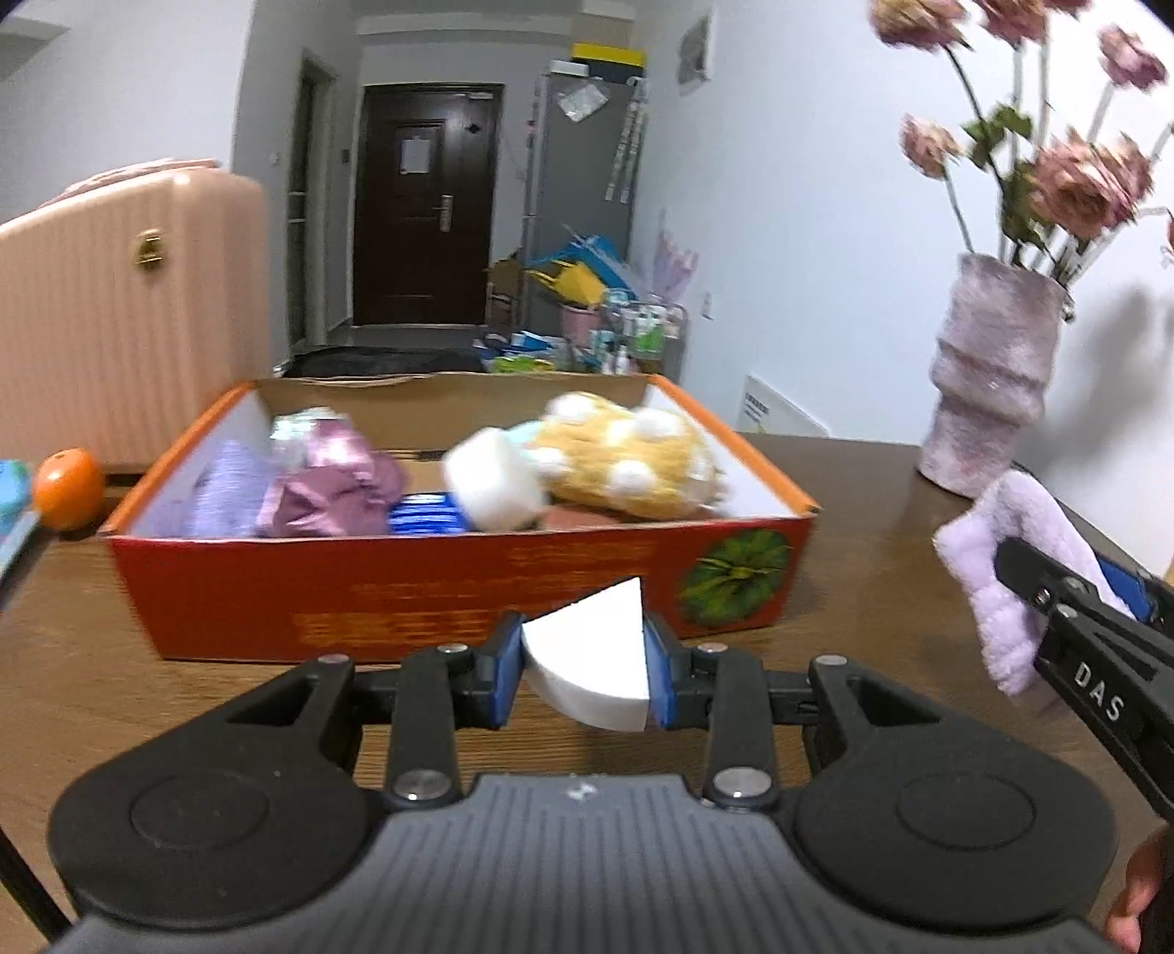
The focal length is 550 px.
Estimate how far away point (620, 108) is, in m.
2.312
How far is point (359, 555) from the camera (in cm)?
19.0
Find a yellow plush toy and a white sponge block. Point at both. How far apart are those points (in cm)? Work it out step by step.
Yellow plush toy: at (642, 461), depth ≈ 25.6 cm
White sponge block: at (491, 478), depth ≈ 28.5 cm
Offset across the image ≈ 7.6 cm
Depth offset = 28.5 - 25.6 = 2.9 cm
Straight-line distance = √(offset across the image² + depth offset²) = √(7.6² + 2.9²) = 8.1 cm
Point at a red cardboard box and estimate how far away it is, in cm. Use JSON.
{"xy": [368, 597], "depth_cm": 20.2}
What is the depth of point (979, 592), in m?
0.170
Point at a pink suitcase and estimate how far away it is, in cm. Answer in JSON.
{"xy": [132, 286], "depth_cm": 25.7}
